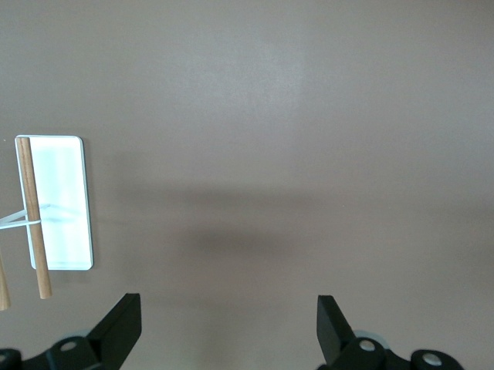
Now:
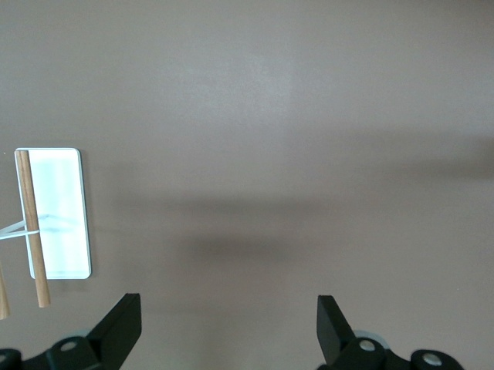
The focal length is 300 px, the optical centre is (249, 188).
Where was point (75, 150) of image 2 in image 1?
[77, 138]
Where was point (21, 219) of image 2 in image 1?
[22, 208]
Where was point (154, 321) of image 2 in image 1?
[157, 314]
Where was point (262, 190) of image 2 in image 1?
[269, 183]
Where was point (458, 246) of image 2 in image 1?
[468, 244]
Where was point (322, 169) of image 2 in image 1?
[331, 162]
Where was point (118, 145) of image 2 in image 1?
[122, 134]
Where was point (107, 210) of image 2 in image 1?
[110, 201]
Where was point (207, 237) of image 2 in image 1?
[211, 230]
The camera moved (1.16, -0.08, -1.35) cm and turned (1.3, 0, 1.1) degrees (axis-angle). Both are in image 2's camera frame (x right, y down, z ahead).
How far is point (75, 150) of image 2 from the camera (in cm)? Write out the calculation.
Same point in image 1: (77, 138)
Lens distortion: small
With the camera's turn undone = (77, 138) rotated by (-1.3, 0, -1.1) degrees = (77, 148)
Shift in x = 77 - 75 = 2 px, too small to triangulate
Estimated depth ≈ 51.1 cm
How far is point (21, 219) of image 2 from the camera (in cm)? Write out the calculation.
Same point in image 1: (22, 208)
Lens distortion: small
With the camera's turn undone = (22, 208) rotated by (-1.3, 0, -1.1) degrees = (22, 219)
Shift in x = 22 - 21 = 1 px, too small to triangulate
Estimated depth ≈ 53.2 cm
